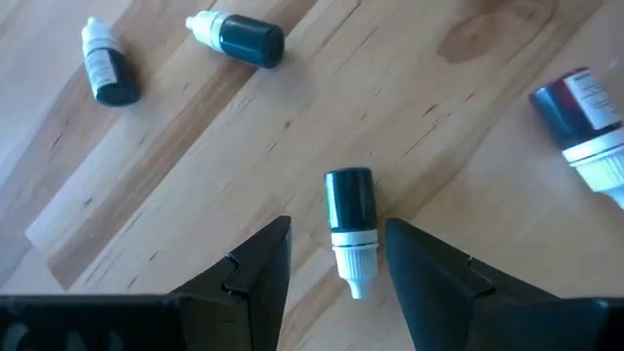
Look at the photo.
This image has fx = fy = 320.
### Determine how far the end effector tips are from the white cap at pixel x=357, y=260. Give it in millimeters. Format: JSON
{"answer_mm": 15}

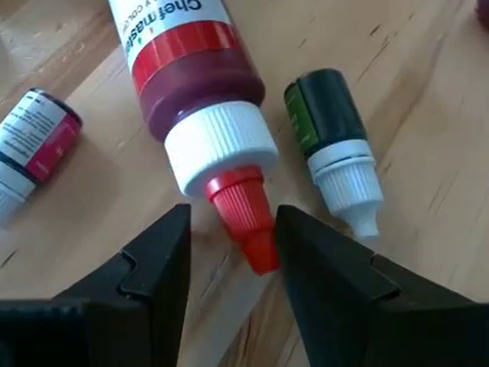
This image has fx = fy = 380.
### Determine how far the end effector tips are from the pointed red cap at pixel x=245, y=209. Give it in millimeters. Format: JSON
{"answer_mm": 18}

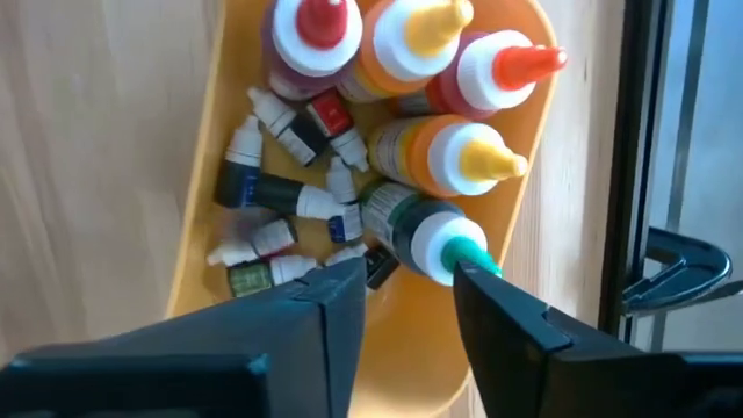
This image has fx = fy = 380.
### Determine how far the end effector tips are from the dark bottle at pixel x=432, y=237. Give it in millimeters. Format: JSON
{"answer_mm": 32}

